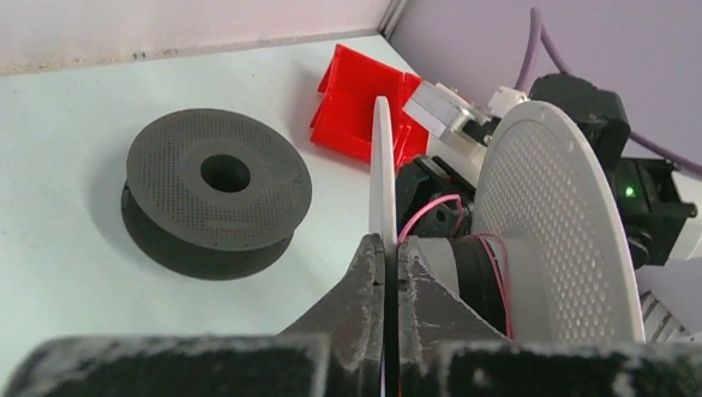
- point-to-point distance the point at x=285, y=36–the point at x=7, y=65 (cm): 42.1
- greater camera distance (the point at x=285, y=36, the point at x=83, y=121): point at x=285, y=36
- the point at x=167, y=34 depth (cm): 76.4
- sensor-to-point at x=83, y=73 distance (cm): 68.8
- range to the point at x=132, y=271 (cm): 55.1
